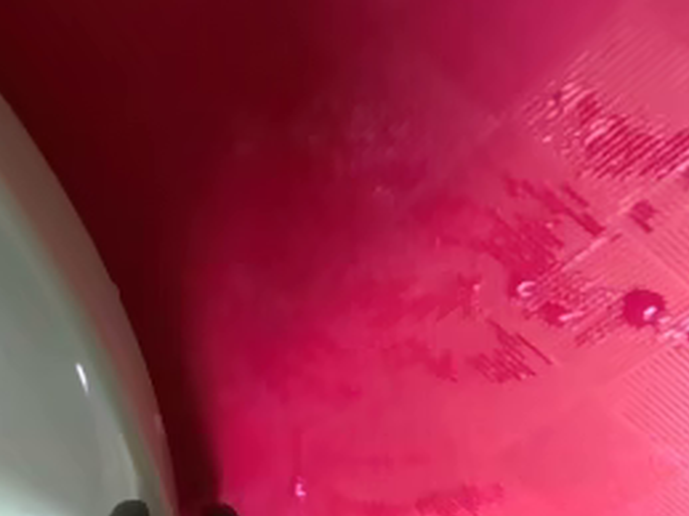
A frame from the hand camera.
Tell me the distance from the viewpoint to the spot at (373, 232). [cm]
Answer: about 7.9 centimeters
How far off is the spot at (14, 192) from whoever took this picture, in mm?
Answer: about 82 millimeters
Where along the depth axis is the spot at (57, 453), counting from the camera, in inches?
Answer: about 4.0 inches
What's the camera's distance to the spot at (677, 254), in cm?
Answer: about 7.7 centimeters
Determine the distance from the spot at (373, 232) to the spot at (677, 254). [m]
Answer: about 0.024 meters
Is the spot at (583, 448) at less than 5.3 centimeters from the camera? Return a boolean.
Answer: false
